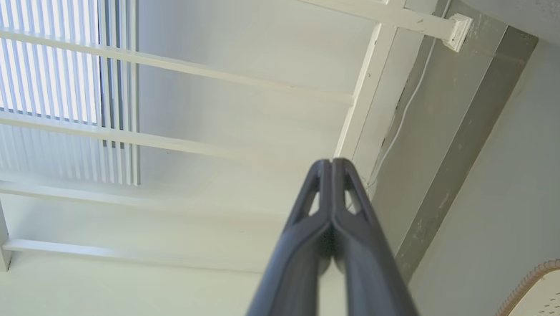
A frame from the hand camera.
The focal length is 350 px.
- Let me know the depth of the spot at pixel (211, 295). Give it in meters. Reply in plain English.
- It's 1.080 m away.
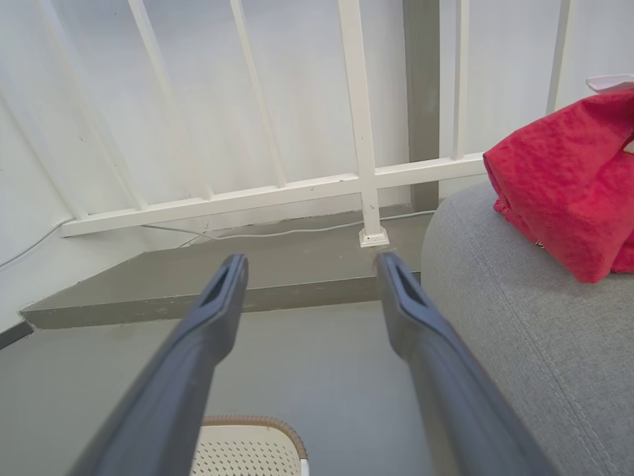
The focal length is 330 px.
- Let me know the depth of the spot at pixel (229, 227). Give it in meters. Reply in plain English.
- It's 1.095 m away.
